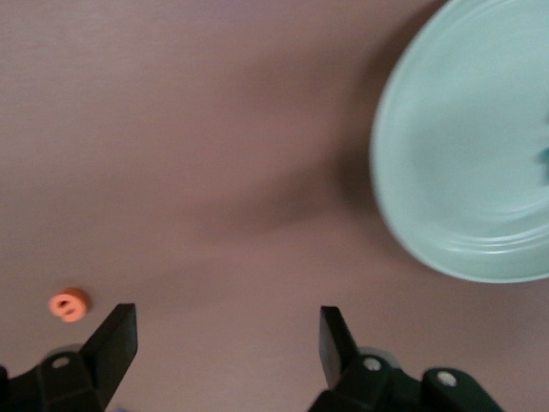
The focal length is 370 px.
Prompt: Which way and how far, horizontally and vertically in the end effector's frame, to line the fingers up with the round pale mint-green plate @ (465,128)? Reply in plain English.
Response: The gripper should go 5.6 inches right and 3.4 inches up.

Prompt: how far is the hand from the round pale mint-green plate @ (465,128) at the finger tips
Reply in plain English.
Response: About 7.2 inches from the round pale mint-green plate.

